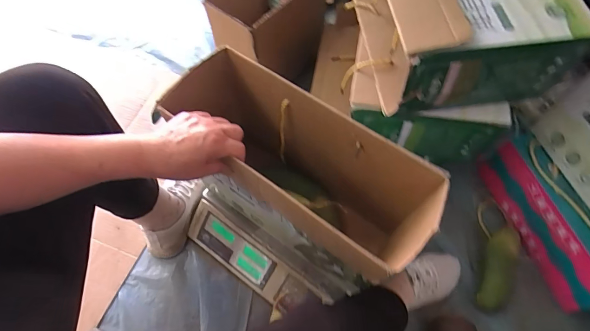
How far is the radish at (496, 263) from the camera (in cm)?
66.0
